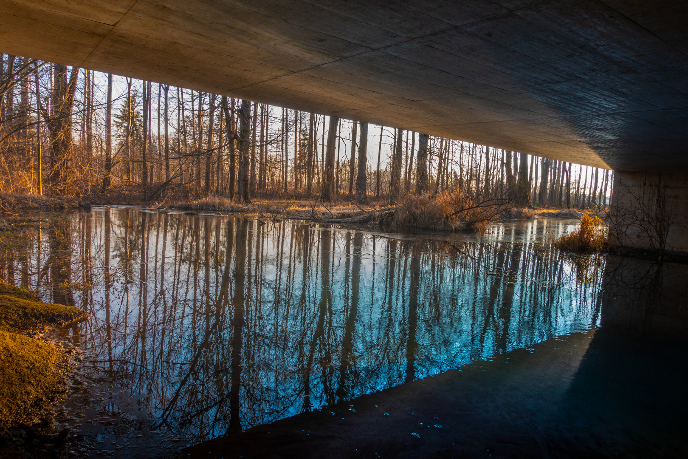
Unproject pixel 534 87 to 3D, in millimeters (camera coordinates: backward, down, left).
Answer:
(-4844, -1730, -2332)

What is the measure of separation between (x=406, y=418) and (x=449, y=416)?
1.06 feet

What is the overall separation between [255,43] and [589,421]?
14.2ft

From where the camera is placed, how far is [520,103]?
5688mm

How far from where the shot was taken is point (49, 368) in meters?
2.99

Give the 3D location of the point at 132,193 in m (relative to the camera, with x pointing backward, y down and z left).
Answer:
(-25.27, -2.31, 13.46)

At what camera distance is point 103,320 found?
411cm

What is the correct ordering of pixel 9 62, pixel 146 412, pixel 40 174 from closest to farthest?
pixel 146 412 < pixel 9 62 < pixel 40 174

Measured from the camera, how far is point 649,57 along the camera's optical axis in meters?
3.56

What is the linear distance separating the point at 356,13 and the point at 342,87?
99.3 inches

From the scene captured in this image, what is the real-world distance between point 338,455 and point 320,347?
1.46 meters

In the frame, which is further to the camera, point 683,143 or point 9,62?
point 9,62

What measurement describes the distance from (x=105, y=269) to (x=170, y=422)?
471 cm

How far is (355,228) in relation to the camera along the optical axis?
14625mm

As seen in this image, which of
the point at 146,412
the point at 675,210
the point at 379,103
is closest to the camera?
the point at 146,412

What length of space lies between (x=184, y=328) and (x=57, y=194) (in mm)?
18381

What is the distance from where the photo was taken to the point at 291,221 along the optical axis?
1642 cm

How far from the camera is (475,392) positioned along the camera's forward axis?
123 inches

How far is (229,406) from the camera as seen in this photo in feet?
8.95

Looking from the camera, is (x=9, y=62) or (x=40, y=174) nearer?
(x=9, y=62)

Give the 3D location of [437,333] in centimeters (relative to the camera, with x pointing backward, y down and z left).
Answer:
(-432, 113, -102)

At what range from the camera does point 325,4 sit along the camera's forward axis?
3.02 m
